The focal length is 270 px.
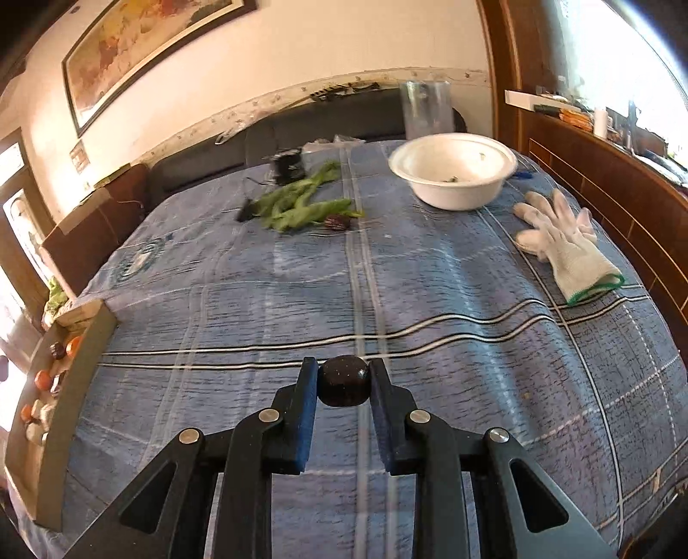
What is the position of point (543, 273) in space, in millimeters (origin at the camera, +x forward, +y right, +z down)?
(179, 176, -21)

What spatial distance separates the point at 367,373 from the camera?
0.109 meters

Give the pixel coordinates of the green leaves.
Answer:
[301,202]

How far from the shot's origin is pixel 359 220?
11.18 inches

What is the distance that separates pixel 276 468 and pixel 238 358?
137 mm

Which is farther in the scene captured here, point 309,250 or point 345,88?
point 345,88

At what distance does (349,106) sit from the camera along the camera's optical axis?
98.9 centimetres

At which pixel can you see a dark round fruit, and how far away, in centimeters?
(343,386), 10.7 centimeters

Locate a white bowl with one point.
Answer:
(456, 181)

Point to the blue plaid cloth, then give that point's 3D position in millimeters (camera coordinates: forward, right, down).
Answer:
(430,280), at (189, 67, -13)

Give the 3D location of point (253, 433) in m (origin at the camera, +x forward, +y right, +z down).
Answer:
(0.065, -0.025, 0.039)

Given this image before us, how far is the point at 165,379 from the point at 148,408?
31mm

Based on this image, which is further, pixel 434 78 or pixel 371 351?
pixel 434 78

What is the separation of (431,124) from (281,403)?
41.4 centimetres

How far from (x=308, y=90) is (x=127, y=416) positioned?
1521mm

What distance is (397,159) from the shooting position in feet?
0.923

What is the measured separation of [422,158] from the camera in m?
0.297

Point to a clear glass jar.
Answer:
[426,110]

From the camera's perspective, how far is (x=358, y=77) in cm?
101.4

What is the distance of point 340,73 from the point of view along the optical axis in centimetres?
101.0

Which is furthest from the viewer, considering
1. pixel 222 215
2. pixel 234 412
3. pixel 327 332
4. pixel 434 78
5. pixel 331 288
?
pixel 434 78

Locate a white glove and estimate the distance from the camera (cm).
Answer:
[563, 241], 16.4 cm

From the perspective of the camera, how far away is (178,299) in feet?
0.757
